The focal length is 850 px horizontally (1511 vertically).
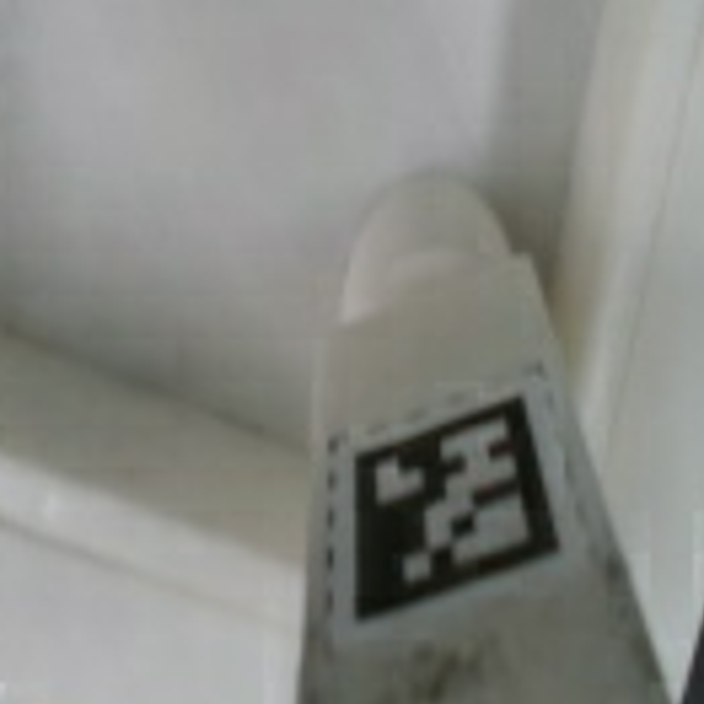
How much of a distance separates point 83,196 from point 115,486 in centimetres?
3.1

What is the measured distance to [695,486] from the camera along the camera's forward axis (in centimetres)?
12.9

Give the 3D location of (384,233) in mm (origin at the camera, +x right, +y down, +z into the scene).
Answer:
(5, -11, 138)

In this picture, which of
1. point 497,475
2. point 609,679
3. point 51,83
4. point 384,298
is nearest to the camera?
point 609,679

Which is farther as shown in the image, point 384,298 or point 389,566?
point 384,298

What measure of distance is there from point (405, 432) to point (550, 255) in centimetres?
5.9

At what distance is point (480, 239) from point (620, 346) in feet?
0.076

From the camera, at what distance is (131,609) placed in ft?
0.454

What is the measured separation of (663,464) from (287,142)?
0.069 meters

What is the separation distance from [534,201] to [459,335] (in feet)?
0.143

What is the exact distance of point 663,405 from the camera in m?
0.126

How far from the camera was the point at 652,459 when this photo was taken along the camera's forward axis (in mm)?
128

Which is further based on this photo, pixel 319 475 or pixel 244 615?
pixel 244 615

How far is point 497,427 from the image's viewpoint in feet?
0.312

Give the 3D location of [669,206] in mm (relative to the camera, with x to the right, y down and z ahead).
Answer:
(46, -12, 120)

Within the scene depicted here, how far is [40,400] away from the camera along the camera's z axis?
14.6 centimetres

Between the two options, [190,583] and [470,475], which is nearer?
[470,475]

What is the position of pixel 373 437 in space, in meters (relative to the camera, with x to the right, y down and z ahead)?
(0.003, 0.006, 0.099)

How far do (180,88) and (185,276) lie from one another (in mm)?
19

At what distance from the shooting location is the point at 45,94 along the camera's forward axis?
0.483 feet

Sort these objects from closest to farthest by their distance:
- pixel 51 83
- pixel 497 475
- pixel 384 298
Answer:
pixel 497 475 → pixel 384 298 → pixel 51 83

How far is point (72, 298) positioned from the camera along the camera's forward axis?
154 millimetres

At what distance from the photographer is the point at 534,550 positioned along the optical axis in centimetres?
8.0
